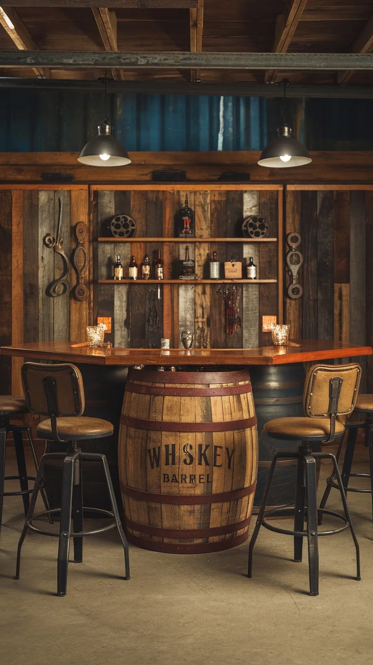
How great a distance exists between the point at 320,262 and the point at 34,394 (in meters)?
3.95

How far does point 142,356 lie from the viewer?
150 inches

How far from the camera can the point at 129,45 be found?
573cm

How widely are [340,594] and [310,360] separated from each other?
1352 millimetres

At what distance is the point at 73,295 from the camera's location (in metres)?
6.65

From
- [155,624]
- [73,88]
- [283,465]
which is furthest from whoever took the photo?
[73,88]

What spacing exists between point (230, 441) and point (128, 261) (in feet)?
11.2

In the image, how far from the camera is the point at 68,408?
3.36m

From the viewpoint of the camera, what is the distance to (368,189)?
6641 mm

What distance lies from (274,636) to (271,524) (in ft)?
4.85

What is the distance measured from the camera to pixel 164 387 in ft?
11.7

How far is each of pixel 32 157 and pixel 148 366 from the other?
3283mm

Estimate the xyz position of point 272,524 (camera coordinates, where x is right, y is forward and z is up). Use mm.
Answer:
(538, 4234, -1194)

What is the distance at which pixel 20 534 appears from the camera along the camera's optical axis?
4.09m

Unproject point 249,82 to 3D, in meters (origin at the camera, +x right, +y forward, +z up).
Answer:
(0.60, 6.51, 2.39)

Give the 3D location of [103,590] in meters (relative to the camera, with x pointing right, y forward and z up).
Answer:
(-0.39, 3.24, -1.23)

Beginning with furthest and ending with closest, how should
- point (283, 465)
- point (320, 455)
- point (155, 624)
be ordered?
point (283, 465), point (320, 455), point (155, 624)

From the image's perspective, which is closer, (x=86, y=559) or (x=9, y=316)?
(x=86, y=559)

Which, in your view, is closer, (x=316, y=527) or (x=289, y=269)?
(x=316, y=527)

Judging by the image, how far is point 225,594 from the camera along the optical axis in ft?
10.5

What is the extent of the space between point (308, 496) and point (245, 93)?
14.1ft

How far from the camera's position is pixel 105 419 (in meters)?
4.13
